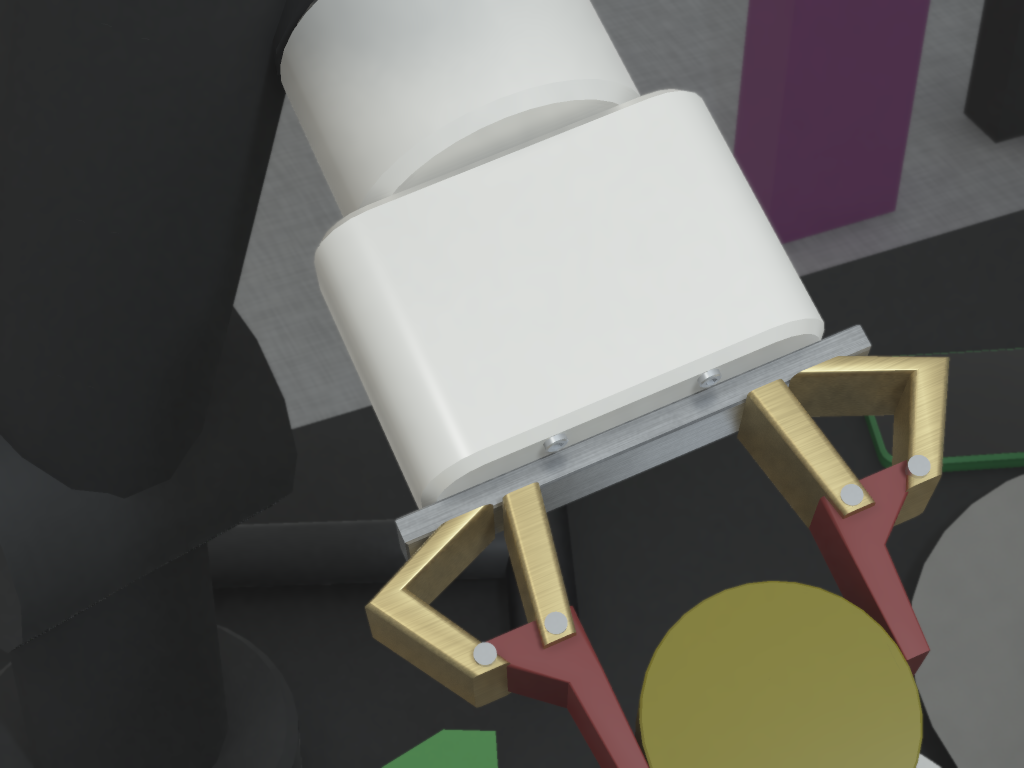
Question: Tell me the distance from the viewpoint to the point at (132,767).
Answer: 28.6 inches

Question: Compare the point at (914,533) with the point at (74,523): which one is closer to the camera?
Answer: The point at (74,523)

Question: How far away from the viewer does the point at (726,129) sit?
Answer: 91.3 inches

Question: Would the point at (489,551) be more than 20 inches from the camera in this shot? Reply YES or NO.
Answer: YES

